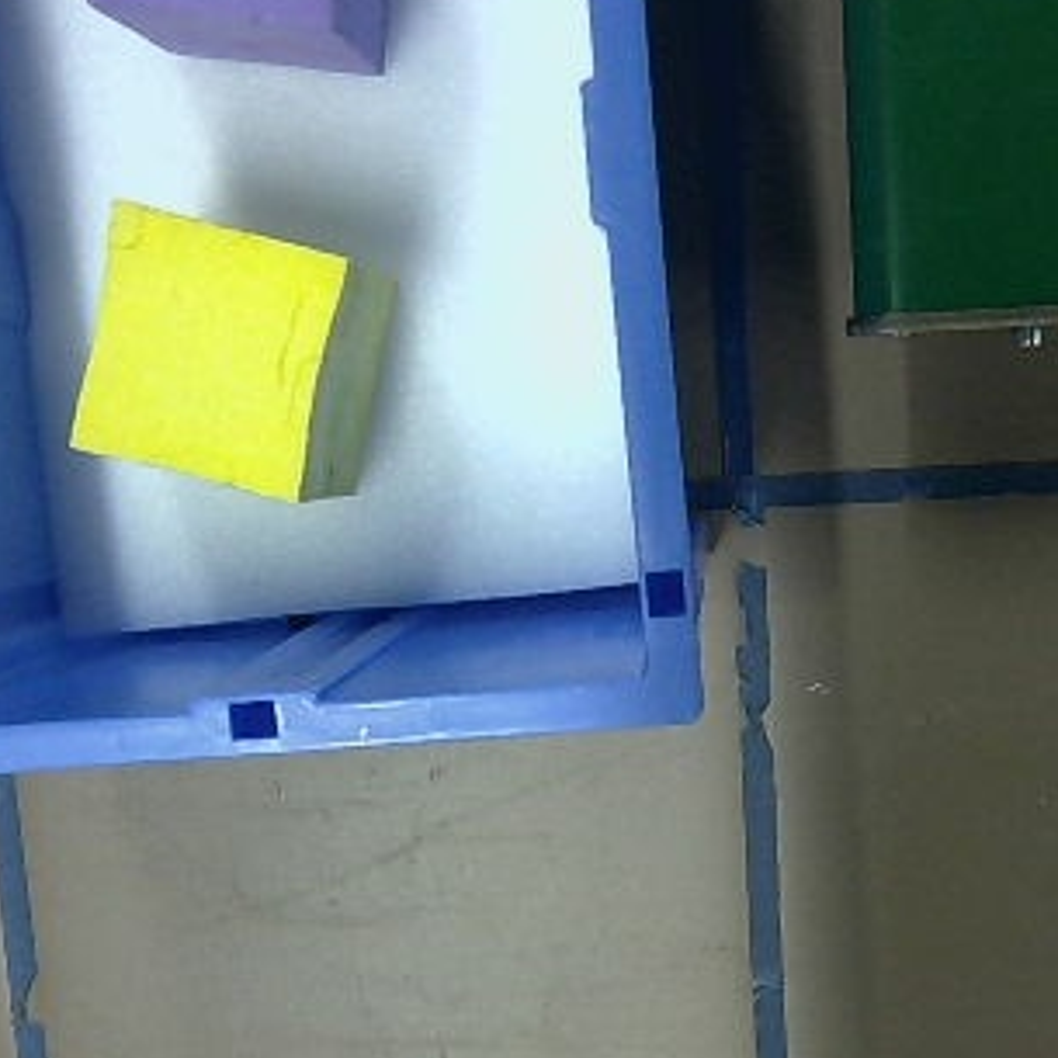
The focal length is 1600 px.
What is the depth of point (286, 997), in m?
0.521
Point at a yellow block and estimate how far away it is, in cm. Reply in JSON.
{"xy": [227, 365], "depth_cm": 40.0}
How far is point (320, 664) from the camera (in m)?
0.404
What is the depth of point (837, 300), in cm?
47.9
